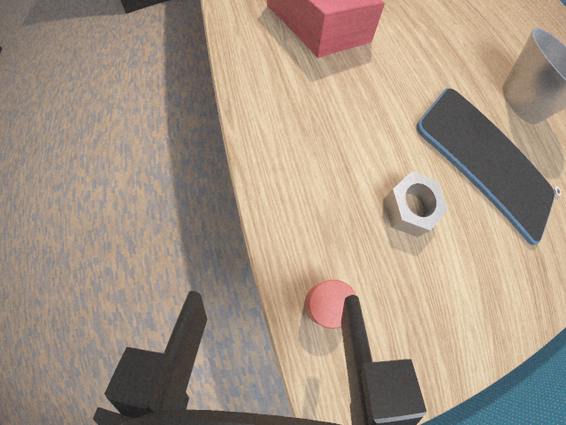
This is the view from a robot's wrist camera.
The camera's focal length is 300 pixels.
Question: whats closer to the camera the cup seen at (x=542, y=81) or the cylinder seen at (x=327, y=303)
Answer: the cylinder

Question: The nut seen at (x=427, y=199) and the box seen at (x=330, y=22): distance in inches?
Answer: 6.5 inches

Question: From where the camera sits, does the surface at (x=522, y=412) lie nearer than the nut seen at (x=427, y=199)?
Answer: no

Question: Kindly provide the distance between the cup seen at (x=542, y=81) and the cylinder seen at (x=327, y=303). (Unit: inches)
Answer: 11.4 inches

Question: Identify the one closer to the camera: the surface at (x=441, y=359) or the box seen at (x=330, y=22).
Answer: the surface at (x=441, y=359)

